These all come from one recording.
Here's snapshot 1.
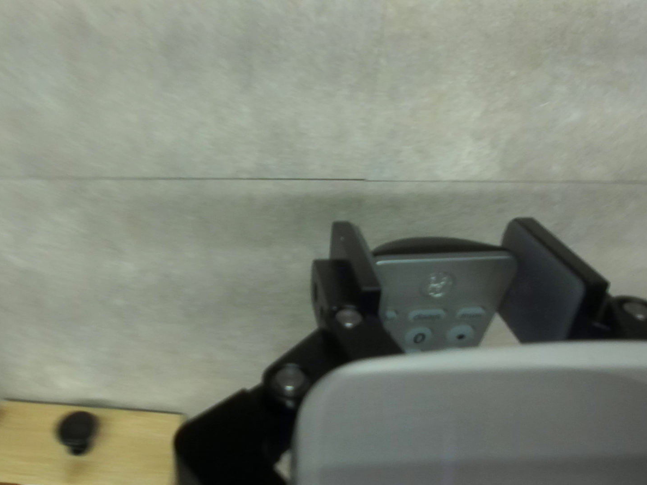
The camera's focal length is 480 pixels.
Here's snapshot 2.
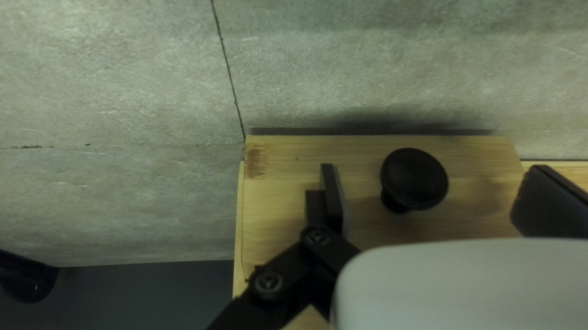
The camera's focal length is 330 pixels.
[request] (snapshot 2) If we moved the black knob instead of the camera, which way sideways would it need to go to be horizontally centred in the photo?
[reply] Left
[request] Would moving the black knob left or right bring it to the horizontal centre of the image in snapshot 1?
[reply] Right
